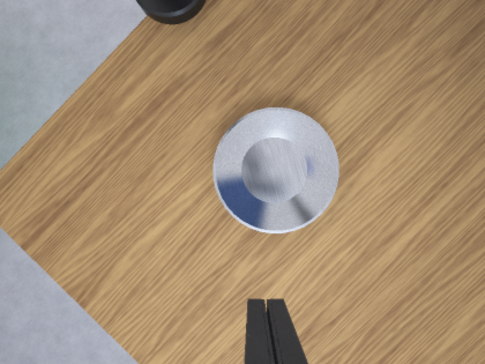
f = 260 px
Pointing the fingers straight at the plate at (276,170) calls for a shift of 1.3 in right and 1.8 in up.
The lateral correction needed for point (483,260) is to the right.
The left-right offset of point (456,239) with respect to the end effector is 9.9 in right.
